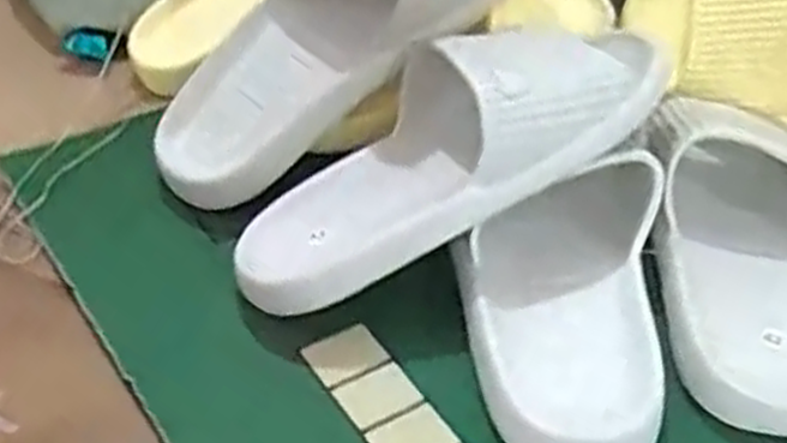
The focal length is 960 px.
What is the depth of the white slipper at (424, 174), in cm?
52.7
